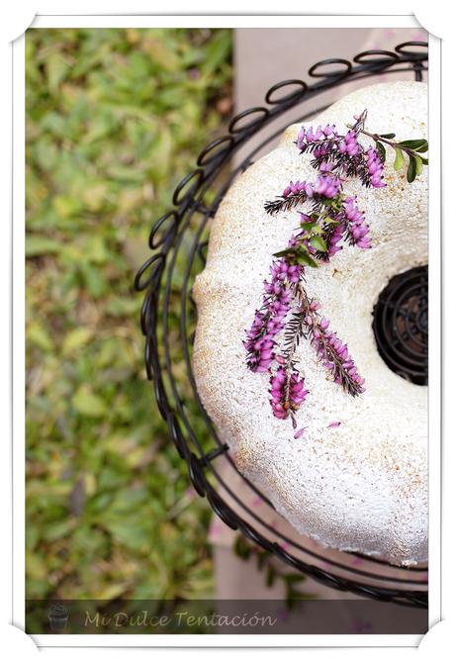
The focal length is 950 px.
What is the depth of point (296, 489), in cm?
44.0
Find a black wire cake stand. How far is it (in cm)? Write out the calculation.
Location: (182, 319)
Endpoints: (269, 89), (281, 560)
Span in pixels = sqrt((281 - 269)**2 + (560 - 89)**2) = 471 px
True span ~ 25.0 cm
Depth = focal length * true span / span in pixels = 950 * 25.0 / 471 = 50.4 cm
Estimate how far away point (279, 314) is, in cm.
42.5
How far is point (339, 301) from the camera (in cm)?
45.0
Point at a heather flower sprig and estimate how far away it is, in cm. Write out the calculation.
Location: (315, 249)
Endpoints: (273, 413), (365, 110)
Span in pixels = sqrt((365 - 273)**2 + (413 - 110)**2) = 317 px
True span ~ 14.2 cm
Depth = focal length * true span / span in pixels = 950 * 14.2 / 317 = 42.6 cm
